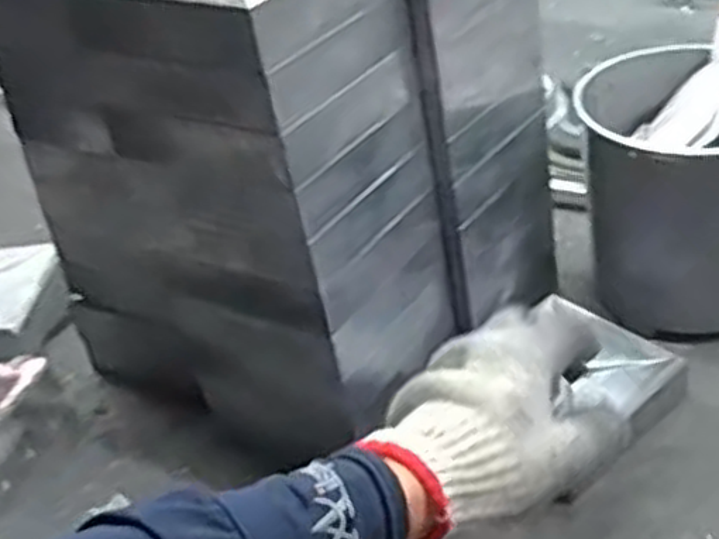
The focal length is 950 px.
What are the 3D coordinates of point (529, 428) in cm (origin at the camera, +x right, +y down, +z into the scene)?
(8.2, 7.7, 45.2)

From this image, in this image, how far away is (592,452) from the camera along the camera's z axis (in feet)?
1.539

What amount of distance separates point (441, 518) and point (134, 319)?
379 mm

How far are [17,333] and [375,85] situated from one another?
41.0cm

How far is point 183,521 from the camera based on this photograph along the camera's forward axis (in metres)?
0.391

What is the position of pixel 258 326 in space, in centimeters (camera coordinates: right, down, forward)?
(-6.1, 3.6, 62.0)

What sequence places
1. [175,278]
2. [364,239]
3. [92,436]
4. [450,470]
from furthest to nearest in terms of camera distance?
1. [92,436]
2. [175,278]
3. [364,239]
4. [450,470]

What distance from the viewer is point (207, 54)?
1.628 feet

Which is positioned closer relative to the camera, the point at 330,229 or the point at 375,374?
the point at 330,229

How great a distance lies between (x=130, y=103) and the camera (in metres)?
0.559

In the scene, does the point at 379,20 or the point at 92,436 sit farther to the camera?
the point at 92,436

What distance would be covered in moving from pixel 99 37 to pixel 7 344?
0.367 meters

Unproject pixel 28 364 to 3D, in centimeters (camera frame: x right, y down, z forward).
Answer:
(-23.9, 7.0, 76.1)

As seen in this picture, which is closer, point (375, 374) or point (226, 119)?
point (226, 119)

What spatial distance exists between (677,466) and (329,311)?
258 mm

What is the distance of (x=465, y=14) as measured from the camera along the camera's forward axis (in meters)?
0.594

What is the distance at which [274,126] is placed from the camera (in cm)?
50.2

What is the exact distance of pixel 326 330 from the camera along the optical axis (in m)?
0.578

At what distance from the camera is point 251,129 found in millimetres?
514

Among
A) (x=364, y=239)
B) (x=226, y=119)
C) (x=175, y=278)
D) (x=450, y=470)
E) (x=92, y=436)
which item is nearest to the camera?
(x=450, y=470)

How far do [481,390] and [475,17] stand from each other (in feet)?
0.859

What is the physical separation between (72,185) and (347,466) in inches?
14.44

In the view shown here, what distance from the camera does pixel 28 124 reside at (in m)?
0.692
